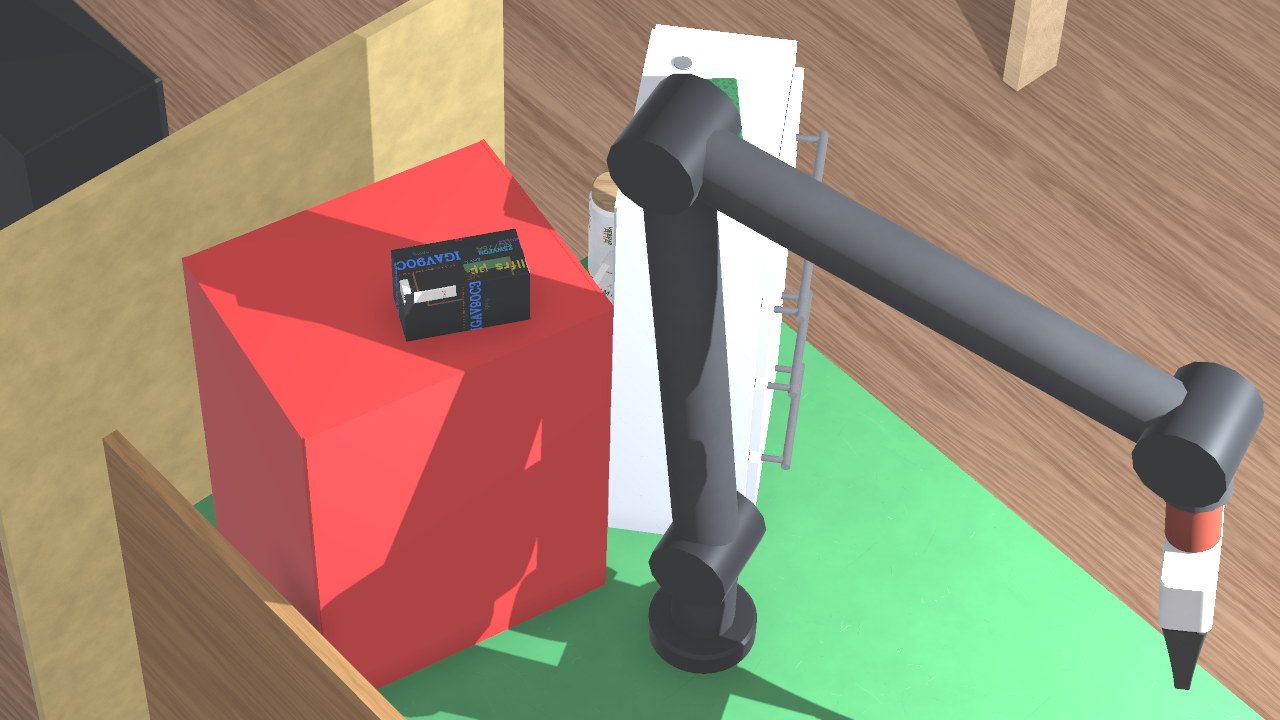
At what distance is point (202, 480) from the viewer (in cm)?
414.5

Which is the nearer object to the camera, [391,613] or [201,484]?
[391,613]

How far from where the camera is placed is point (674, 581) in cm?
335.6

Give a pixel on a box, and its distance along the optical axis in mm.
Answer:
(461, 284), 3090 mm

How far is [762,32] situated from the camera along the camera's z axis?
5.531 metres

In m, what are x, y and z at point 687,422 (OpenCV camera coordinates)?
(0.049, 0.065, 3.173)

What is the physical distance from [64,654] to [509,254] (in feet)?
4.383

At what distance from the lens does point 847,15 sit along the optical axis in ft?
18.262

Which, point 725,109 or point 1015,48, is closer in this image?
point 725,109

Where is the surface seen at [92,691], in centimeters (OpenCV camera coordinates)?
(-76.7, 46.5, 426.8)

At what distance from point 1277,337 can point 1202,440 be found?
7.637 feet

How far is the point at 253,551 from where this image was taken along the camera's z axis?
3.430m

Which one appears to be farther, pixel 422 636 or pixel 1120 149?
pixel 1120 149

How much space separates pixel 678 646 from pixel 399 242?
0.577 meters

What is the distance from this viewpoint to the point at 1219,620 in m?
4.692

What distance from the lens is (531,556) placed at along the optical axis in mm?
3410

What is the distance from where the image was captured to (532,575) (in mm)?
3438

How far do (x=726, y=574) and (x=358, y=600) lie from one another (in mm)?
400
